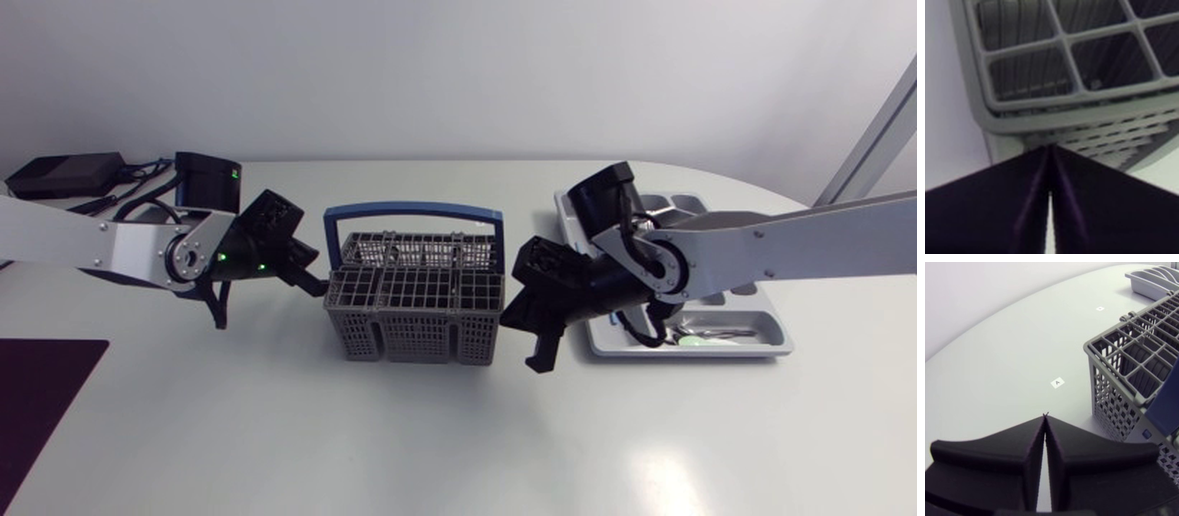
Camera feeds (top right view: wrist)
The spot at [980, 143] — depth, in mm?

195

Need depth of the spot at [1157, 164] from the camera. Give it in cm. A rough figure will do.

20

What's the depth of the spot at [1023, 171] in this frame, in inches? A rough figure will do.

3

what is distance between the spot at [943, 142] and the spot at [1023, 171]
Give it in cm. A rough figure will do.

12

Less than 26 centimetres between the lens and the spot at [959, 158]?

Yes

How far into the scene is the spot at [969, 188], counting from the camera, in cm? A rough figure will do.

7

